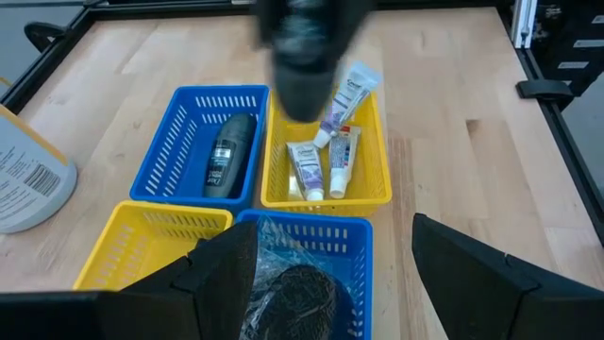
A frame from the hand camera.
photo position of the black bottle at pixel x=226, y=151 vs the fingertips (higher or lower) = Higher
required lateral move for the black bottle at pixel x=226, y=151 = Left
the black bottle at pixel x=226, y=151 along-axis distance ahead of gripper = 22 centimeters
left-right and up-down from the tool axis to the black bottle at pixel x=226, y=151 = 9 centimeters left; 3 centimeters down
